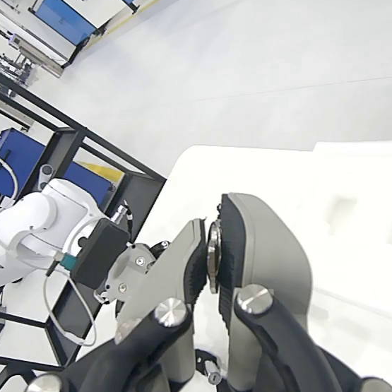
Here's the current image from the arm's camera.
what depth is the spot at [268, 58] at
[A] 5372 millimetres
[B] 1887 millimetres
[C] 3184 millimetres
[D] 9063 millimetres
[B]
Camera distance of the key at [213, 253]?
[A] 540 millimetres
[B] 115 millimetres
[C] 249 millimetres
[B]
Of the spot at [46, 68] and the spot at [167, 96], which lies nearer to the camera?
[A] the spot at [167, 96]
[B] the spot at [46, 68]
[A]
Which is at less depth: the spot at [265, 215] or the spot at [241, 107]?
[A] the spot at [241, 107]
[B] the spot at [265, 215]
[B]
Please tell me the depth of the spot at [35, 215] as seen from the camera.
[A] 241 millimetres
[B] 438 millimetres
[B]
